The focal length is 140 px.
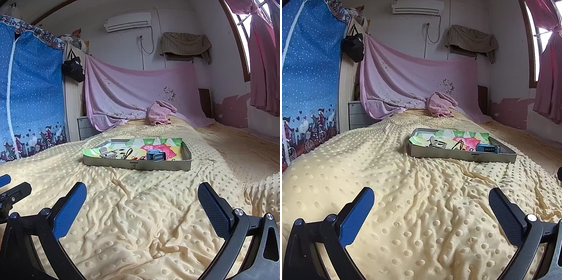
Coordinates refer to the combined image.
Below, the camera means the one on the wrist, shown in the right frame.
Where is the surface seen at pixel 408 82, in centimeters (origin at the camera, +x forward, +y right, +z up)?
(170.6, -18.9, 75.4)

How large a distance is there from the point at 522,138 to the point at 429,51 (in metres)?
1.692

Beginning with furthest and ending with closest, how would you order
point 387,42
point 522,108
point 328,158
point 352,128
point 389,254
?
point 387,42, point 352,128, point 522,108, point 328,158, point 389,254

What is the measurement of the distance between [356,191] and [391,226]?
0.236 ft

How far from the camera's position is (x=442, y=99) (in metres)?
1.556

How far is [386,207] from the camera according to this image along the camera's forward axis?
0.191 m

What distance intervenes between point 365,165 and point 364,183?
0.227 feet

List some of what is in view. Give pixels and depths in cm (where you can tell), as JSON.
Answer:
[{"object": "pink towel", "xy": [440, 104], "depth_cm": 143.2}, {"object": "small blue box", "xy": [487, 148], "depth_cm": 39.0}, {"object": "yellow blanket", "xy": [411, 194], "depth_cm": 22.6}, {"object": "shallow grey tray", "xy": [462, 156], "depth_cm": 36.9}, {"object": "blue fabric wardrobe", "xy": [295, 82]}]

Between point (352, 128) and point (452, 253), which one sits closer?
point (452, 253)

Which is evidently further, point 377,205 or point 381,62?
point 381,62

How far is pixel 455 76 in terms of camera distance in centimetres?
181.1

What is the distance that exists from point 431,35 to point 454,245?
7.544ft

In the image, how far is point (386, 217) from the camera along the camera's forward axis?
0.573ft

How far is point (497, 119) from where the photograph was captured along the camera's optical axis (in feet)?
5.696

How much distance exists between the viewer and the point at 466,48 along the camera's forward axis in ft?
5.304

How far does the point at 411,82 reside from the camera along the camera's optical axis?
1.722 metres

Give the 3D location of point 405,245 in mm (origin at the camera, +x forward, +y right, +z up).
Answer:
(137, -23, -133)

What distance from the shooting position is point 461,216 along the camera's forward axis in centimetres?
17.9
